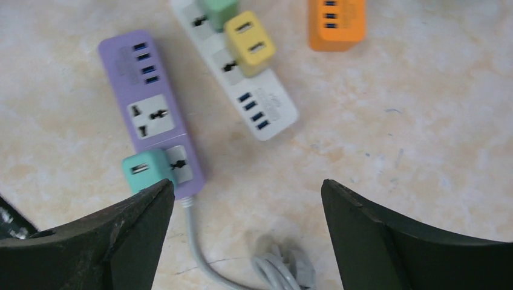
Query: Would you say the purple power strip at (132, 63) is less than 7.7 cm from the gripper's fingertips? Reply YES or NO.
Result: NO.
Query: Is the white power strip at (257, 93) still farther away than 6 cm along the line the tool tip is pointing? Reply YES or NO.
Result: YES.
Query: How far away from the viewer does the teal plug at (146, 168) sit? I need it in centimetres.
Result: 19.8 cm.
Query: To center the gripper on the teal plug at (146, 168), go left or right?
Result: Left.
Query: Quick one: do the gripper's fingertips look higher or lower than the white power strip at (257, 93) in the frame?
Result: Lower.
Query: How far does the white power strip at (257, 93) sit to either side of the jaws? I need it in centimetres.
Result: Right: 0.5 cm.
